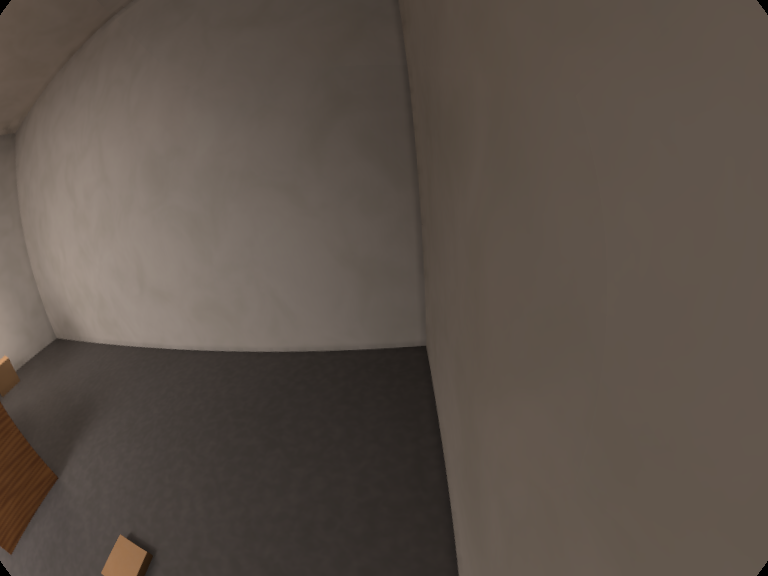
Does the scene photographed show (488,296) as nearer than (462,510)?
Yes

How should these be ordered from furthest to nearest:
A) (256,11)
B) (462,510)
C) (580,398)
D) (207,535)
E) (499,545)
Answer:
(256,11)
(207,535)
(462,510)
(499,545)
(580,398)

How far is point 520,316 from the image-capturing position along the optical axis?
28.0cm

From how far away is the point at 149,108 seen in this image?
113.4 cm

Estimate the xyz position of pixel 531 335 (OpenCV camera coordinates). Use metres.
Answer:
(0.146, 0.047, 0.253)

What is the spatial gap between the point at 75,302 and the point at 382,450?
3.414 metres

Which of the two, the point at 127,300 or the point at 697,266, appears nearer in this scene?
the point at 697,266

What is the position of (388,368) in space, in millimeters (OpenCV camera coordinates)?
(25, 445, 1530)

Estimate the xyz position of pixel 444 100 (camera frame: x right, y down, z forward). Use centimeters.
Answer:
(12.9, -40.1, 50.7)

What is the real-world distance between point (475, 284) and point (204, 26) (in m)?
2.079

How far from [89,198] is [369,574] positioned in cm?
297.5

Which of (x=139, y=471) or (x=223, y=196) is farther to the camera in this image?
(x=223, y=196)

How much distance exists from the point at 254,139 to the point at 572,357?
1.607 m

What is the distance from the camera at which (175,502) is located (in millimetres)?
693

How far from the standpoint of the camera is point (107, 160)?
1241 mm

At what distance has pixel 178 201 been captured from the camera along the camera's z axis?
4.550 feet

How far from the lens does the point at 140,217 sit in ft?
4.658

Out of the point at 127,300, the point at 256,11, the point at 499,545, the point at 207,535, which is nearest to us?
the point at 499,545

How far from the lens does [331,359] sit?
165.1cm

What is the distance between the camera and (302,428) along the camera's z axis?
1149mm

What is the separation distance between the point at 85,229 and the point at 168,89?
4.864ft

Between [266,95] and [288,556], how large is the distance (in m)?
1.992

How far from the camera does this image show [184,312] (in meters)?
1.685
